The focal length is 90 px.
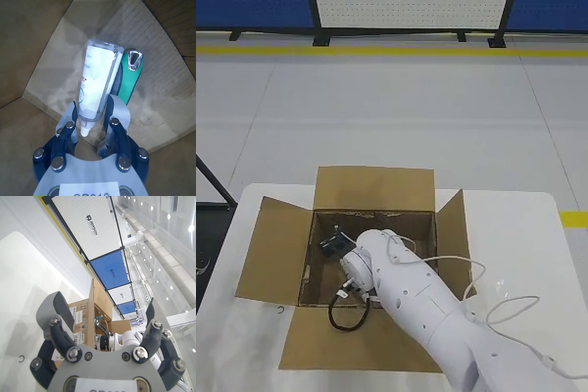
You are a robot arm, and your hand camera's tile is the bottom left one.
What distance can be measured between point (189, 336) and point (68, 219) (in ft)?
25.324

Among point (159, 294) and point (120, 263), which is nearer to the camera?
point (120, 263)

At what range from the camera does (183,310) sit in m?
4.377

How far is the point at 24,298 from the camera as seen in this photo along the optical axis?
0.998ft

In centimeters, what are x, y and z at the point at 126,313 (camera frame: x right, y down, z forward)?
(178.9, 123.4, 537.2)

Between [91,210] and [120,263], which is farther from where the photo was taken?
[120,263]

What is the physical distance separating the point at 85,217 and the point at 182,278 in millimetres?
5255

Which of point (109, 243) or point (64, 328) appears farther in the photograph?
point (109, 243)

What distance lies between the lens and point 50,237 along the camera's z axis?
4.967 feet

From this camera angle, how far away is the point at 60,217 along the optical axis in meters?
1.832

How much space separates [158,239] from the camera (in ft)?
17.904

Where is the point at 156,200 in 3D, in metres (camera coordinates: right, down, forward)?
(3.396, -5.560, 4.404)

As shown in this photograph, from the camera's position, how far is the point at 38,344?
30.0 centimetres

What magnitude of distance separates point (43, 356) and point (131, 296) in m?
4.107

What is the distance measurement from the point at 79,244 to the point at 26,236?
1335 mm

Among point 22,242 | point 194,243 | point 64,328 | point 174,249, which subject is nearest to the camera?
point 64,328

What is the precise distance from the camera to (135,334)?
0.366 m

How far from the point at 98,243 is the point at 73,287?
206.8 centimetres

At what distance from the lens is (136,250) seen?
24.577ft

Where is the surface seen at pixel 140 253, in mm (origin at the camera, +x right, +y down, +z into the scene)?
(3685, -3536, 7302)

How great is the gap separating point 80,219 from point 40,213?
74.9cm

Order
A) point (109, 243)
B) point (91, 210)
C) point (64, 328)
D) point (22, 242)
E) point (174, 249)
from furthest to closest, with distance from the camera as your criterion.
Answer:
point (174, 249), point (109, 243), point (91, 210), point (22, 242), point (64, 328)

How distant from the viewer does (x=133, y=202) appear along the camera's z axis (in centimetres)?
662.5
